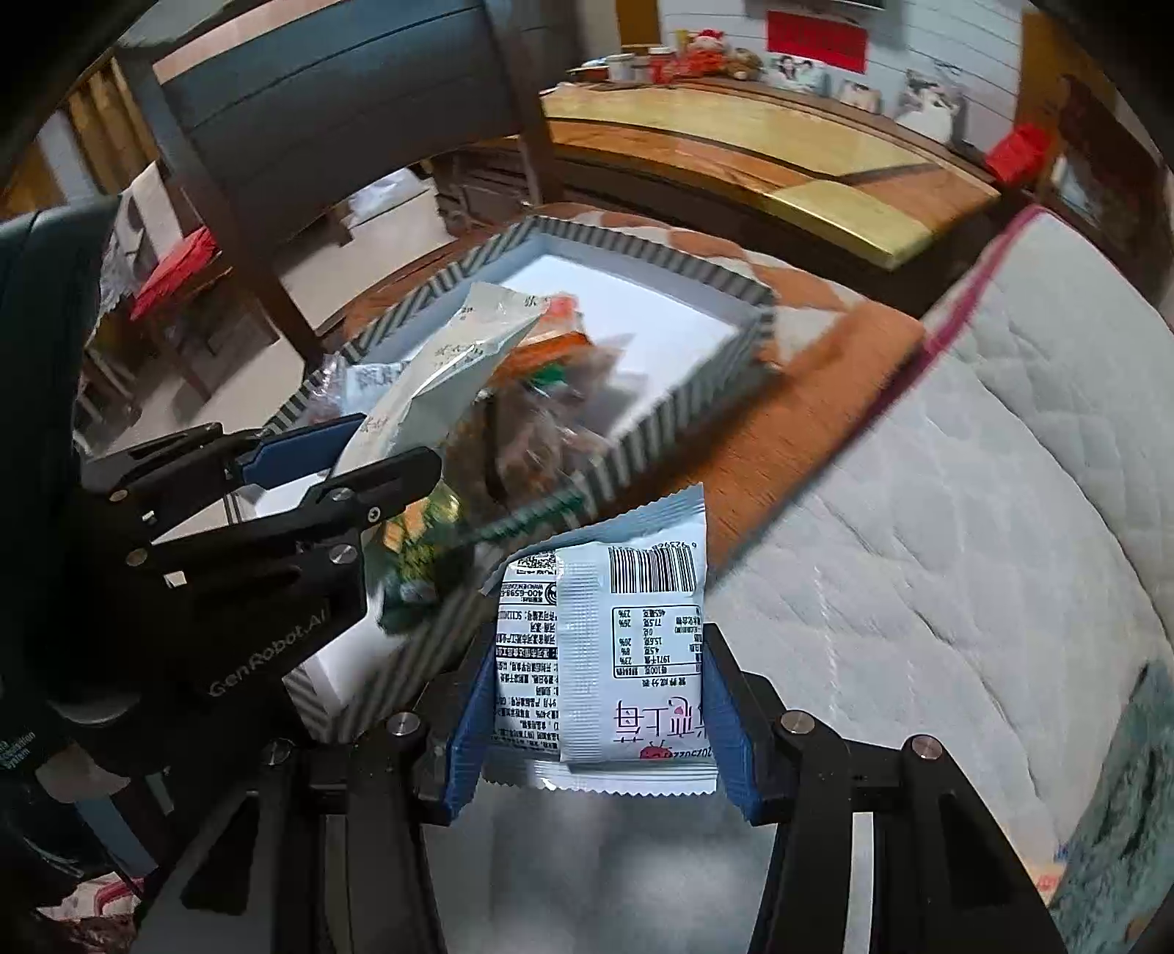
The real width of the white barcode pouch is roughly 0.05 m.
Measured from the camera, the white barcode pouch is 0.11 m away.
